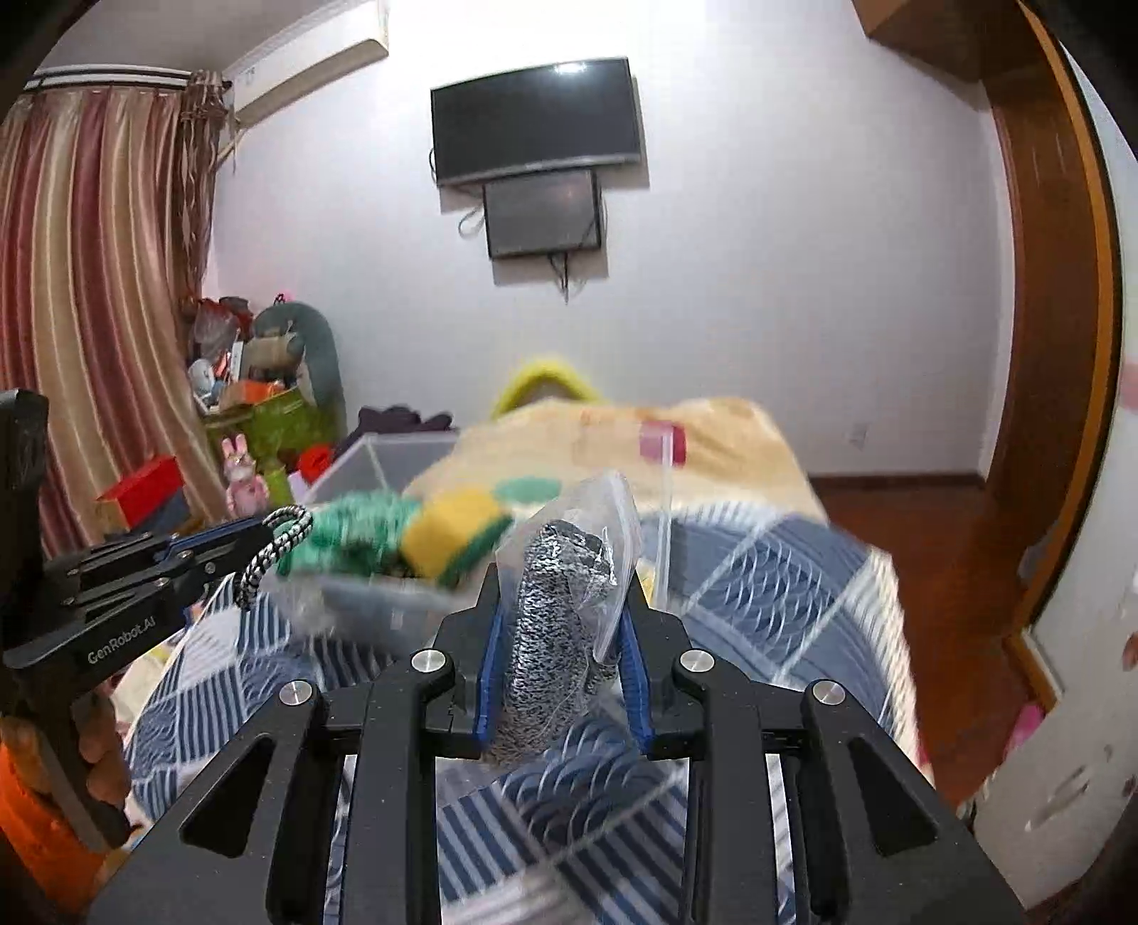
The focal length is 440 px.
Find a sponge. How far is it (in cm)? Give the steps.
Pixel: (460, 525)
Opposite edges: (424, 502), (478, 560)
Span in pixels = √((478 − 424)² + (560 − 502)²) = 79 px
Actual span ≈ 3.6 cm
Distance from the camera = focal length × actual span / span in pixels = 440 × 3.6 / 79 = 20.1 cm
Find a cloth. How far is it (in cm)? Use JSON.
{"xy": [575, 836], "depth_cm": 15.0}
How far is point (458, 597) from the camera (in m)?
0.19
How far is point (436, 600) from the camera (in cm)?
19.2
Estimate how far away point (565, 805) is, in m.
0.16
